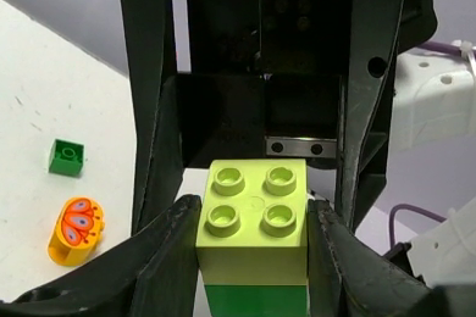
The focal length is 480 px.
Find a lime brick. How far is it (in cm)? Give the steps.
Location: (254, 223)
Edges: (252, 160), (252, 284)
Size in the image = 284 - 160 = 124 px
True size: about 3.9 cm
Distance = focal length * true size / size in the image = 480 * 3.9 / 124 = 15.1 cm
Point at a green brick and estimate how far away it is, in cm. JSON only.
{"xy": [258, 301], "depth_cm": 15.2}
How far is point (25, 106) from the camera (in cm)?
56.9
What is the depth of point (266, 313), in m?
0.158
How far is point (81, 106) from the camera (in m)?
0.622
